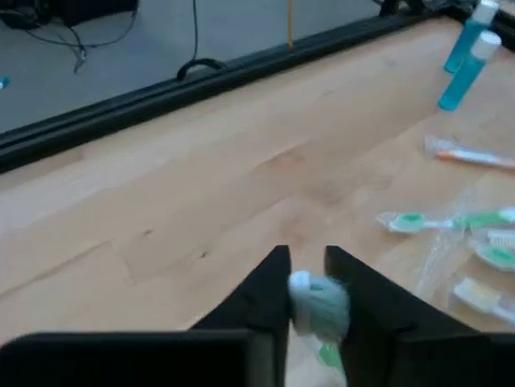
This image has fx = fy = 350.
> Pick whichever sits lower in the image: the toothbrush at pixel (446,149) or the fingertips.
the fingertips
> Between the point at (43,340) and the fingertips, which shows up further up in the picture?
the fingertips
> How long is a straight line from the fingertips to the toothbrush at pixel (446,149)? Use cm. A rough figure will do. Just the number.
34
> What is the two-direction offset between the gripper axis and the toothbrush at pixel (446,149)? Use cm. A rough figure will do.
right by 18, down by 3
